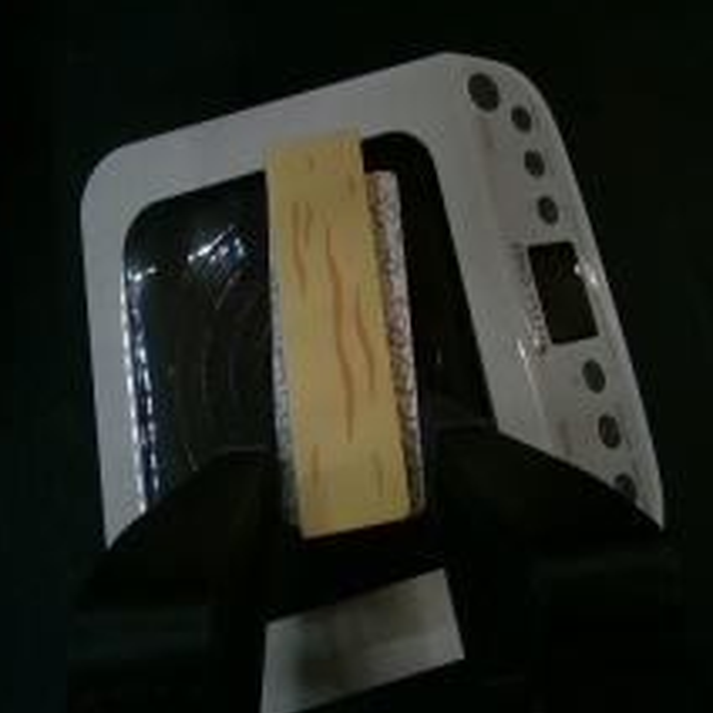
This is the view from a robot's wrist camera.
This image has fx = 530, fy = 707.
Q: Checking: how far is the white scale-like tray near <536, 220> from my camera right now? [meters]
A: 0.178 meters
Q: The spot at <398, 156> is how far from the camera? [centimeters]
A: 18.0 centimeters
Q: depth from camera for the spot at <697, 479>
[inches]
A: 6.7 inches
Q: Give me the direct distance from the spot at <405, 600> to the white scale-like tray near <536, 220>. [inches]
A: 4.0 inches
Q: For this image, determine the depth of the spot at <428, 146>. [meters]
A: 0.179 meters
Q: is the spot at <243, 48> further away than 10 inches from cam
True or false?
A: false
